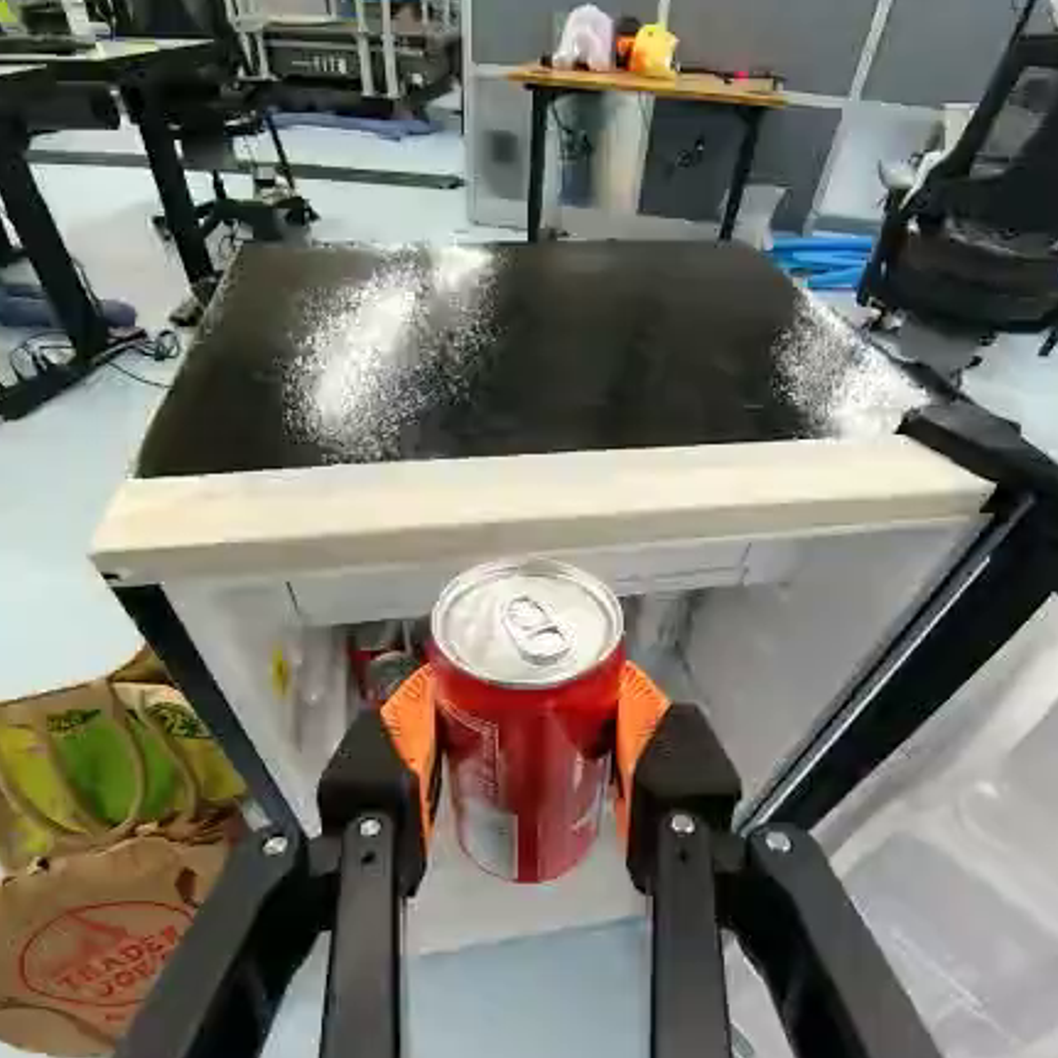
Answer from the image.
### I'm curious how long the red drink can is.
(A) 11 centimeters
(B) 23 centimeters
A

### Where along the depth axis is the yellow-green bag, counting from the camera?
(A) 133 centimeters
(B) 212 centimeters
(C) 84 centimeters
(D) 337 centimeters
C

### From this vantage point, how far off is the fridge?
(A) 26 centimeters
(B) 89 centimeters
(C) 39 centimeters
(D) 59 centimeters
C

